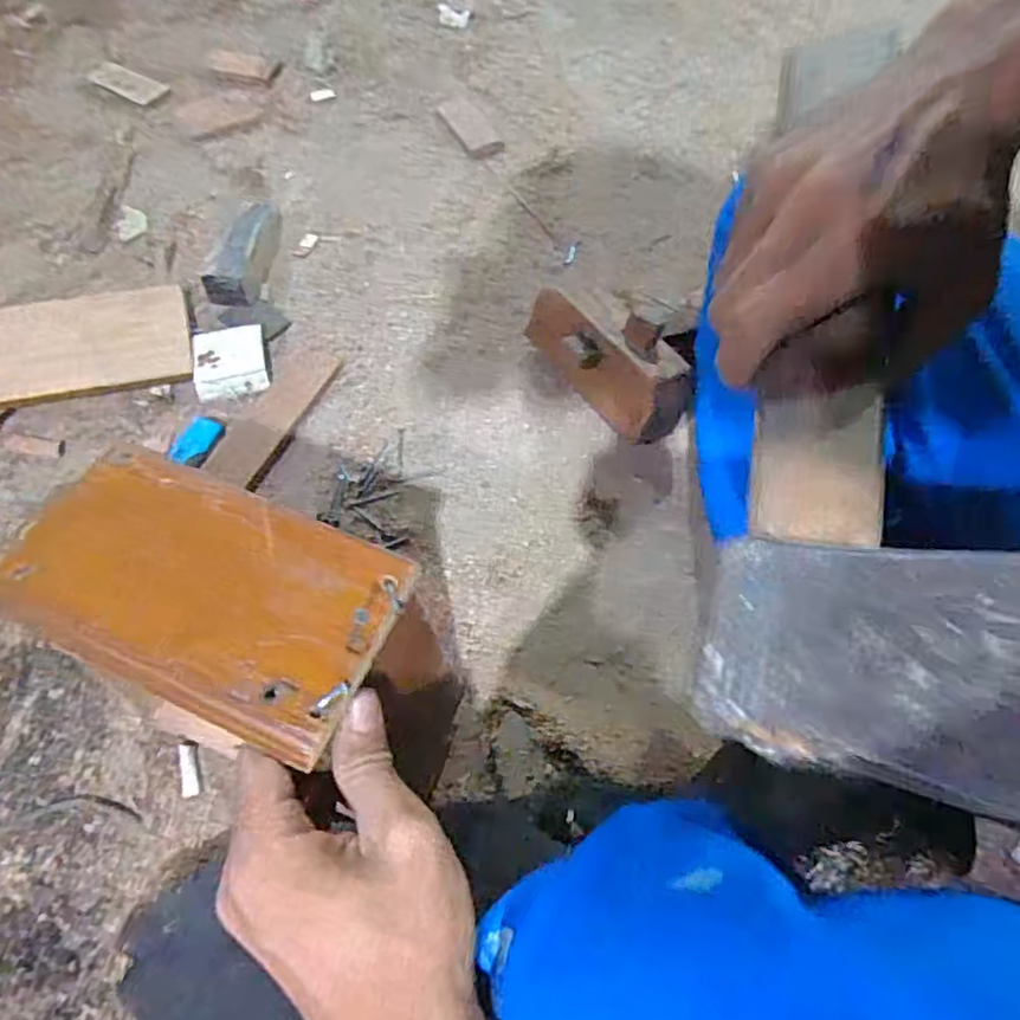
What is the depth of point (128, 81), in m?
0.732
